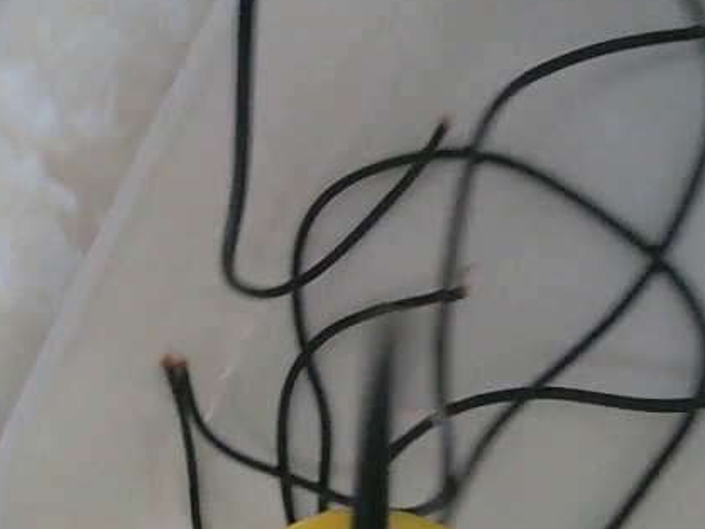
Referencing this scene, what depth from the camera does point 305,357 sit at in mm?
202

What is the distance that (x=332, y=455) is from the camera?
0.20m

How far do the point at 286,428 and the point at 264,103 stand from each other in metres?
0.10

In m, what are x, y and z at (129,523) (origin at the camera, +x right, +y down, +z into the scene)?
(-0.066, 0.077, 0.195)

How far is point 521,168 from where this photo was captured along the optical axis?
0.594 feet

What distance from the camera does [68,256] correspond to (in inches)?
9.69

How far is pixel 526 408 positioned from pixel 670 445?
0.119 ft

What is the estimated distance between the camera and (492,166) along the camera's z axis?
0.19m

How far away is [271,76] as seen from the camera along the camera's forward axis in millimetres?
211

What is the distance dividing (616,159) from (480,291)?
0.162 ft

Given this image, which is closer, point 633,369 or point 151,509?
point 633,369

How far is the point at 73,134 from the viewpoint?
0.25 meters

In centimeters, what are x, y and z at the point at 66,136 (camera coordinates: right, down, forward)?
(-10.6, -4.8, 25.0)

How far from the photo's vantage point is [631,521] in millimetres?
166

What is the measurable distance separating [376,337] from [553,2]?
0.10m

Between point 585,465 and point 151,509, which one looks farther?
point 151,509

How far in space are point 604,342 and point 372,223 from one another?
0.238ft

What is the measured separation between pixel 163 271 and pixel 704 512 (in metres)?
0.15

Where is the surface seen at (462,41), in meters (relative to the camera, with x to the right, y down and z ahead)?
(0.031, -0.063, 0.191)

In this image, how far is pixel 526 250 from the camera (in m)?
0.18

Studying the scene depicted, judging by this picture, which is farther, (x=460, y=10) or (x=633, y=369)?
(x=460, y=10)
